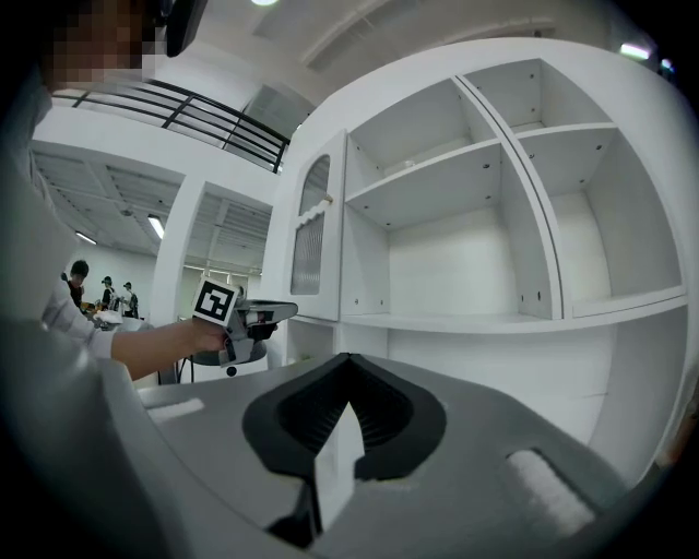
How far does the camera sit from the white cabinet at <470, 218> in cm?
40.4
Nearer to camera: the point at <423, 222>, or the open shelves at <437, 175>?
open shelves at <437, 175>
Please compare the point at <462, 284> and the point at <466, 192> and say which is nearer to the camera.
point at <466, 192>
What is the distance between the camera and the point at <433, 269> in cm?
46.7
